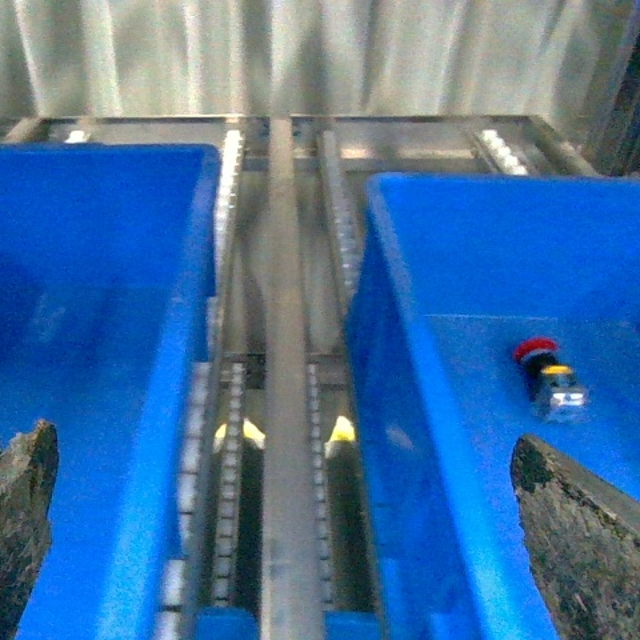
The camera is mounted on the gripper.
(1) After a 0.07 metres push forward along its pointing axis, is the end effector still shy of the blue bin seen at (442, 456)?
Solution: yes
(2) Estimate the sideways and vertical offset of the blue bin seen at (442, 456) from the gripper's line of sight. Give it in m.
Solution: 0.091 metres to the right and 0.117 metres down.
